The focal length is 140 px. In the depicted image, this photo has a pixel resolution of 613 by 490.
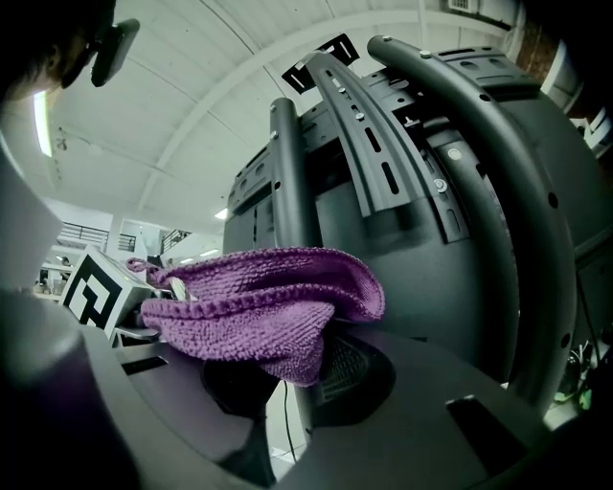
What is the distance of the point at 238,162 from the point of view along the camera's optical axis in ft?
5.742

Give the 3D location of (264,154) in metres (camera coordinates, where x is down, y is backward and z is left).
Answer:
(-0.209, -0.288, 0.089)

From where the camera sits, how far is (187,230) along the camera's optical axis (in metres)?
3.074

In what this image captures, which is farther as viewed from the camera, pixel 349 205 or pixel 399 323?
pixel 349 205

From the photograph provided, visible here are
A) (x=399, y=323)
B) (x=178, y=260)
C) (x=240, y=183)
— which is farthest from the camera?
(x=178, y=260)

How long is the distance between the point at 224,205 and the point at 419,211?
10.155ft

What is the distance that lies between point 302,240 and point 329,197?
124mm

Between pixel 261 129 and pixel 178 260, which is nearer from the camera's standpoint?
pixel 261 129

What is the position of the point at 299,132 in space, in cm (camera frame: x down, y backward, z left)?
(-17.3, -18.4, 0.7)

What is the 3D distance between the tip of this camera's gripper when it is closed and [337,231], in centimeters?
13.8

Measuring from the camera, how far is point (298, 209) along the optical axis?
142mm

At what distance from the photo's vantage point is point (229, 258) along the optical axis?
0.200 feet

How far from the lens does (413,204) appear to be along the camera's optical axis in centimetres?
14.6

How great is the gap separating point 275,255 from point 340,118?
0.225 m

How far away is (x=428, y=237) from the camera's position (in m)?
0.131

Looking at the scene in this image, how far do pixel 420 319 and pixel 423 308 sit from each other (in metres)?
0.012

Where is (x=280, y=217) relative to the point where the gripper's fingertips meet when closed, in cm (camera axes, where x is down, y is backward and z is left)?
(-8.2, -3.7, 1.7)

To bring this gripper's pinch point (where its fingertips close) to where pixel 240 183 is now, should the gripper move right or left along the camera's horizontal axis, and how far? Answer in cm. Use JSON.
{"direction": "left", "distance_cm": 15.5}

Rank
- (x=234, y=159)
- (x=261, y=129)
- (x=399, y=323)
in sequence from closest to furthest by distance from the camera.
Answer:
1. (x=399, y=323)
2. (x=261, y=129)
3. (x=234, y=159)

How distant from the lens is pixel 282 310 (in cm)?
6.5

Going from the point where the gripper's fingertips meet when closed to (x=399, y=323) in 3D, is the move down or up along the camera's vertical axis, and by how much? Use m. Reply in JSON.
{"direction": "down", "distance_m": 0.036}

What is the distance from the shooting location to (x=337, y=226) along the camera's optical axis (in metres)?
0.209

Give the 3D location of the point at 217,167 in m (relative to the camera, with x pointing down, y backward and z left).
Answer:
(-1.132, -1.715, 1.225)

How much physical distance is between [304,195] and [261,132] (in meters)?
1.890

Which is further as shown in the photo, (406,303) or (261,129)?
(261,129)

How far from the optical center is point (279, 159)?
15.7 cm

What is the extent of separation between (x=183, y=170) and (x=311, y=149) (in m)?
2.381
